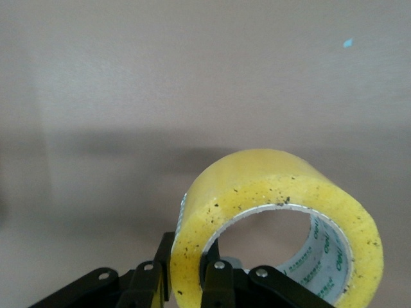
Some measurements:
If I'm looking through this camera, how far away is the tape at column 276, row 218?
~27.3 centimeters.
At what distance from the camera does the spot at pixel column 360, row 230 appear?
~12.0 centimeters.
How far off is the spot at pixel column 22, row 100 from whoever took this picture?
~28.6 centimeters.
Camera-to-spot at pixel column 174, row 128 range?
~27.5 centimeters.
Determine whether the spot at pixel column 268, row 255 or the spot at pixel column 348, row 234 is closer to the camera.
The spot at pixel column 348, row 234.
